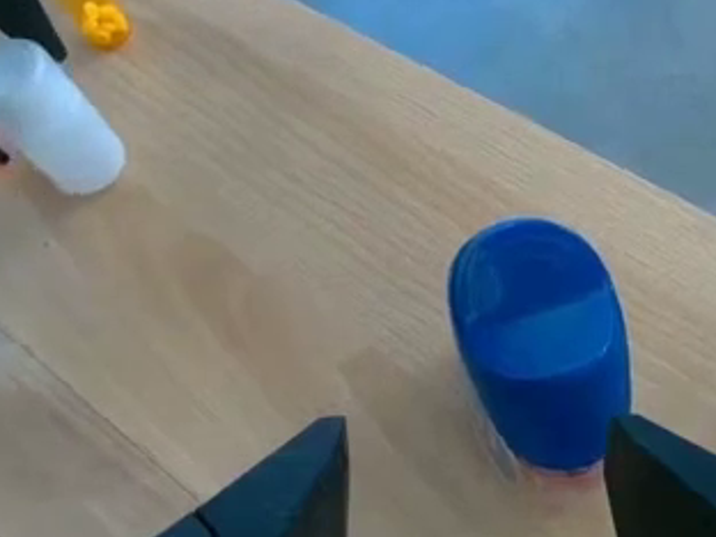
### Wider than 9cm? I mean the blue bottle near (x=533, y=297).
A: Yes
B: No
B

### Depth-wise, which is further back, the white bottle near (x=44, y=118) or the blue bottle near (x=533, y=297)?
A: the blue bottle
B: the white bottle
B

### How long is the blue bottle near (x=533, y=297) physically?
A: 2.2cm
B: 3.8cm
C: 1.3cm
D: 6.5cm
D

